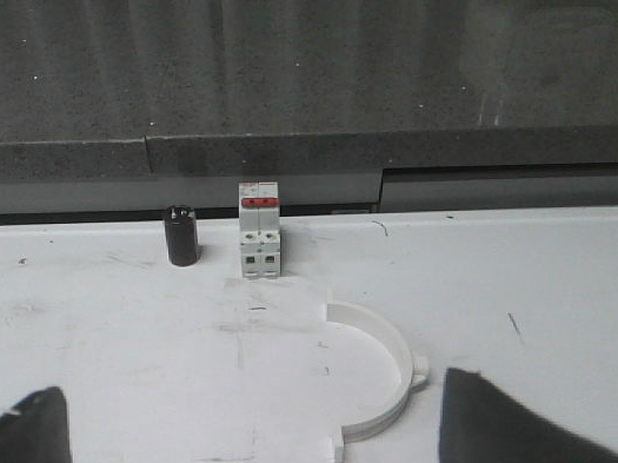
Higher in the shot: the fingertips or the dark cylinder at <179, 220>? the dark cylinder at <179, 220>
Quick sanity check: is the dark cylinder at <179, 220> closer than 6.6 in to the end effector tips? no
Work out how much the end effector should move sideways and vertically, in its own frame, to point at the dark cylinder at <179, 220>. left 2.6 in, down 2.7 in
